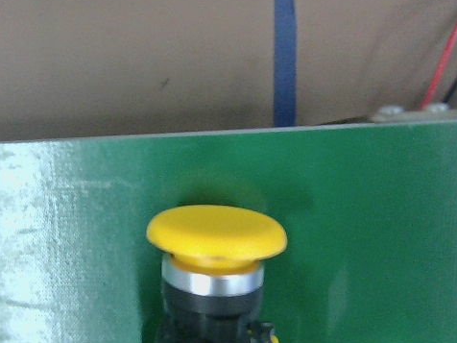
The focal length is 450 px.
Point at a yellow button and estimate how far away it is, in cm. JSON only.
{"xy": [210, 239], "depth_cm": 12.3}
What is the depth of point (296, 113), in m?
0.211
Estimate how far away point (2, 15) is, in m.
0.214
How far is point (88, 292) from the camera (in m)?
0.157
